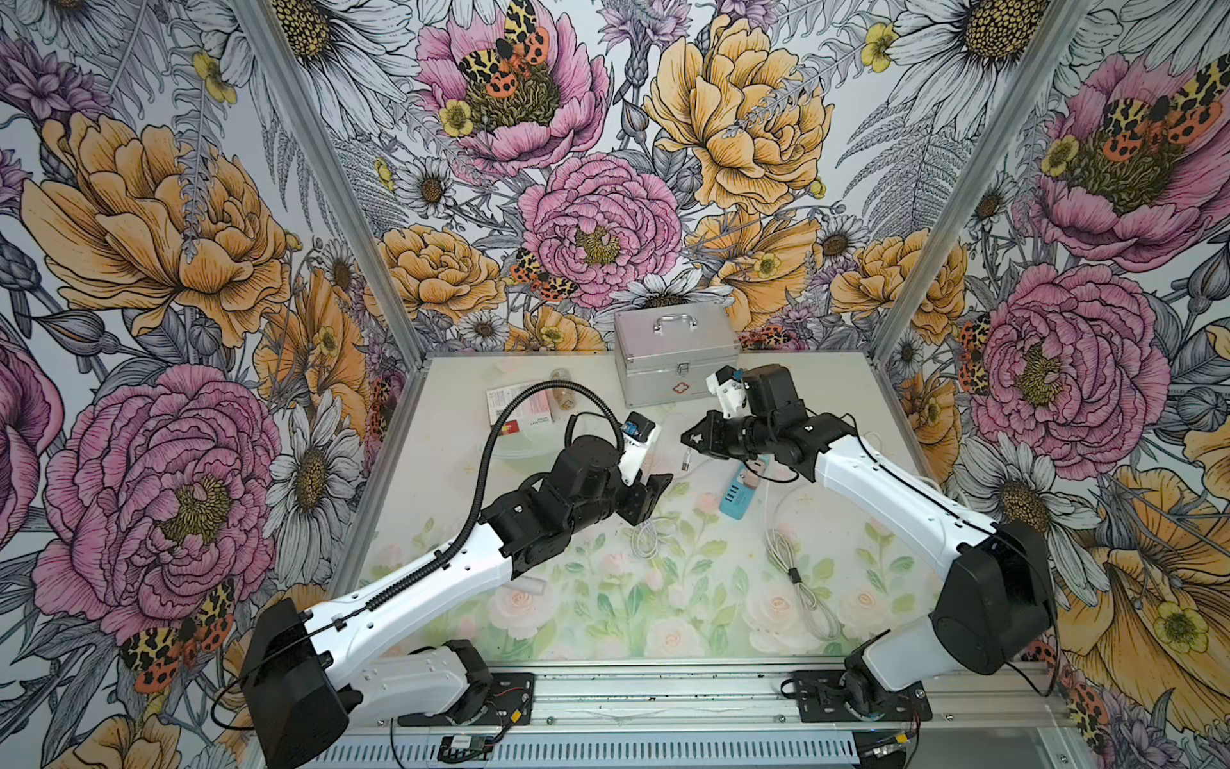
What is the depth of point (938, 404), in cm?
105.6
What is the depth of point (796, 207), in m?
0.976
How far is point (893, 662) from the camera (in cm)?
60.9
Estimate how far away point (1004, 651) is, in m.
0.442
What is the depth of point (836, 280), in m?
1.106
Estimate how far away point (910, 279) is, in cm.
109.6
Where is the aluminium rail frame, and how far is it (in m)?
(631, 719), 0.743 m
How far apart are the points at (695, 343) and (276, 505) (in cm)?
82.1
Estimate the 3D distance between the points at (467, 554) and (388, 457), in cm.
69.8
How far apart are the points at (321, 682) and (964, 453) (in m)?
1.094
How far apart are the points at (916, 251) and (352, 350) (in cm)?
121.3
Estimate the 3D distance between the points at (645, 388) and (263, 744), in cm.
81.5
